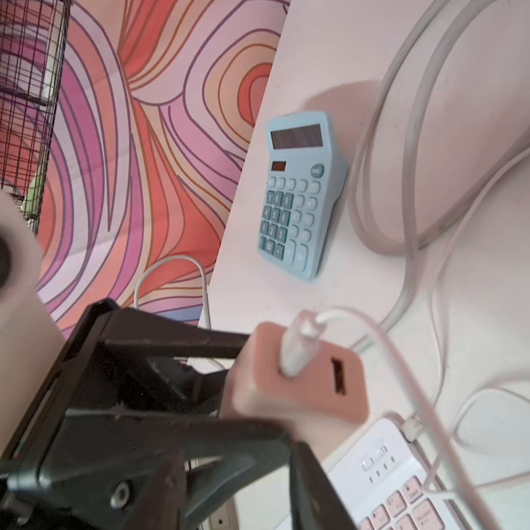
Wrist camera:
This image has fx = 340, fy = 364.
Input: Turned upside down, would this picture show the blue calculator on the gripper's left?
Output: yes
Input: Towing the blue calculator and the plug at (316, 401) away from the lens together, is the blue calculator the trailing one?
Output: no
